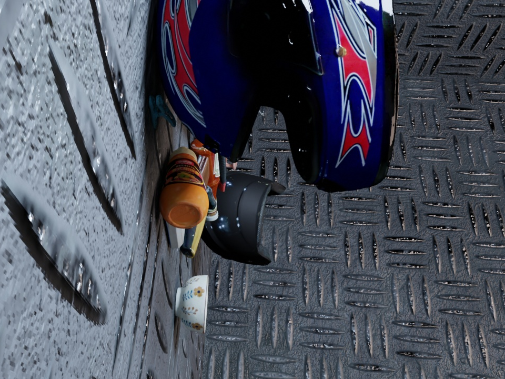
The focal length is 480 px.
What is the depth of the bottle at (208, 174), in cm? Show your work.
Edges: (197, 139), (214, 220)
Real size parallel to the image plane ≈ 18.7 cm
Size in pixels = √((214 − 197)² + (220 − 139)²) = 83 px
Distance = focal length × real size ÷ size in pixels = 480 × 18.7 ÷ 83 = 108.1 cm
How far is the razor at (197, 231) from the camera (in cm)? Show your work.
Edges: (211, 188), (182, 253)
Real size parallel to the image plane ≈ 14.9 cm
Size in pixels = √((211 − 182)² + (253 − 188)²) = 71 px
Distance = focal length × real size ÷ size in pixels = 480 × 14.9 ÷ 71 = 100.7 cm
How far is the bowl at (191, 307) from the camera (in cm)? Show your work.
Edges: (202, 275), (199, 332)
Real size parallel to the image plane ≈ 11.4 cm
Size in pixels = √((202 − 199)² + (332 − 275)²) = 57 px
Distance = focal length × real size ÷ size in pixels = 480 × 11.4 ÷ 57 = 96.0 cm
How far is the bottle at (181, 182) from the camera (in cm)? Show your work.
Edges: (173, 151), (192, 227)
Real size parallel to the image plane ≈ 11.1 cm
Size in pixels = √((192 − 173)² + (227 − 151)²) = 78 px
Distance = focal length × real size ÷ size in pixels = 480 × 11.1 ÷ 78 = 68.3 cm
